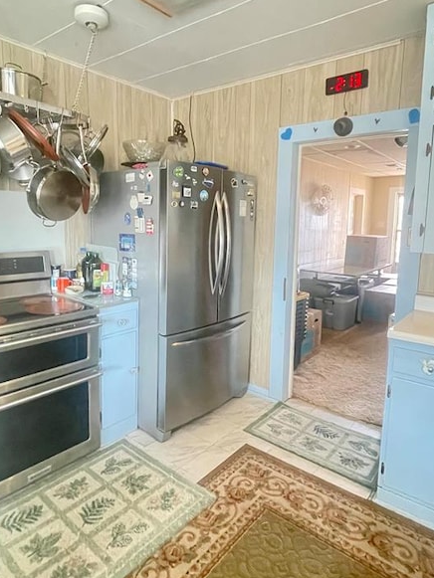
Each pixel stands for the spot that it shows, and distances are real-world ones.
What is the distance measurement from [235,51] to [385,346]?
3.59 meters

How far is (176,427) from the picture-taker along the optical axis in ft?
8.68

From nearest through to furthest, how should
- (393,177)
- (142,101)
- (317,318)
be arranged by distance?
(142,101) < (317,318) < (393,177)

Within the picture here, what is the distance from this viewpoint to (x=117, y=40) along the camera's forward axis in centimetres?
229

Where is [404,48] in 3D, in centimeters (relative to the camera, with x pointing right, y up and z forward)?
(116, 149, 228)

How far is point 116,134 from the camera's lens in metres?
3.01

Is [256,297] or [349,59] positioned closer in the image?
[349,59]

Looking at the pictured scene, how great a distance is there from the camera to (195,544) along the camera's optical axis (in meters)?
1.78

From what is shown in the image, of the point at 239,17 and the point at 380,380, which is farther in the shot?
the point at 380,380

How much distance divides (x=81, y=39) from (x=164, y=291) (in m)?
1.69

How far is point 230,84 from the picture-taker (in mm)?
3061

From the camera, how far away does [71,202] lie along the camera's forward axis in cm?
228

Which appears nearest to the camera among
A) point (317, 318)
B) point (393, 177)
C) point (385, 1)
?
point (385, 1)

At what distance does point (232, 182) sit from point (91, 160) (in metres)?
1.04

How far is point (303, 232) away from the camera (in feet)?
18.4

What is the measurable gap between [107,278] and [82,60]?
1583mm

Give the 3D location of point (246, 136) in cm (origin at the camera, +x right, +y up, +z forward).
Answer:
(24, 127, 306)

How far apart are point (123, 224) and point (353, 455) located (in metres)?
2.15

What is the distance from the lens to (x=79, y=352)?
7.22 feet

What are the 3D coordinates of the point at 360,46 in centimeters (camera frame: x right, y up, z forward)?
(92, 157, 237)

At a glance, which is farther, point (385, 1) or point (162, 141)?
point (162, 141)

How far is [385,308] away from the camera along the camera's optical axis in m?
5.60

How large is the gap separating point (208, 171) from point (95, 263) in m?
1.04
